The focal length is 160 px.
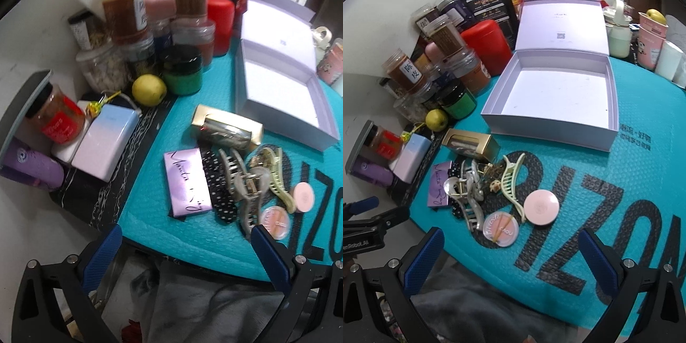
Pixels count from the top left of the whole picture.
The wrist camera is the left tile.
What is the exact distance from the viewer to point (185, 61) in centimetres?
21.0

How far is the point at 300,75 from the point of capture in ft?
0.889

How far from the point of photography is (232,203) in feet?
0.685

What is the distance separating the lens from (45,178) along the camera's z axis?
201 mm

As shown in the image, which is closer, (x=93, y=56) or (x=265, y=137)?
(x=93, y=56)

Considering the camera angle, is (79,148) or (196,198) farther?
(79,148)

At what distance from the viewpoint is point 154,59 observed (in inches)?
9.30

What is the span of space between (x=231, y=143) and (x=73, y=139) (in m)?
0.250

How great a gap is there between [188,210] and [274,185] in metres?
0.142

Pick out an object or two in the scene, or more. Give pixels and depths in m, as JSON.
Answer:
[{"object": "polka-dot clip", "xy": [218, 190], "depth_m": 0.213}, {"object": "purple palette", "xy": [185, 182], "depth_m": 0.221}, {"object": "pale power bank", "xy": [106, 143], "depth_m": 0.235}]

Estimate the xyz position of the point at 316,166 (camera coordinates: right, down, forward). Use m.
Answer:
(0.294, -0.015, 0.232)

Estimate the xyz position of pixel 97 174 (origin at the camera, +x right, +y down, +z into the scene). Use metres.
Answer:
(-0.110, 0.004, 0.223)

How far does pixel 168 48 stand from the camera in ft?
0.749

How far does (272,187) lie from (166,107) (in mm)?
229

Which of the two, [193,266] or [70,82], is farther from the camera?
[70,82]

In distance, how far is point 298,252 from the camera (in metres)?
0.191

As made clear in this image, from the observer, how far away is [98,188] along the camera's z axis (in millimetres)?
249

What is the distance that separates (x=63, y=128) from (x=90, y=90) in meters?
0.124
